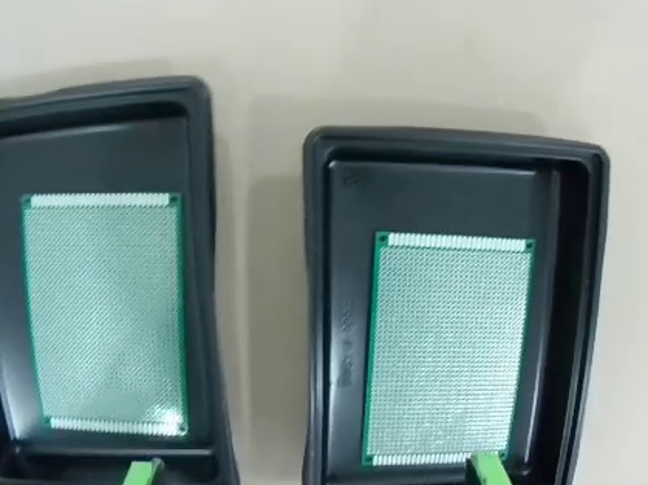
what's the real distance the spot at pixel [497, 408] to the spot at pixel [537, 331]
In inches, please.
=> 1.8 in
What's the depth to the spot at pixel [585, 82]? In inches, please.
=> 10.0 in
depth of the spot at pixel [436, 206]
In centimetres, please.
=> 25.6 cm
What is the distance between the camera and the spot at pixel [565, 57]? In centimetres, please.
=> 25.2 cm
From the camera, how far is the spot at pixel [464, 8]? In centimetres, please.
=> 24.6 cm
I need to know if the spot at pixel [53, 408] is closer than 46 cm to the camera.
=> yes
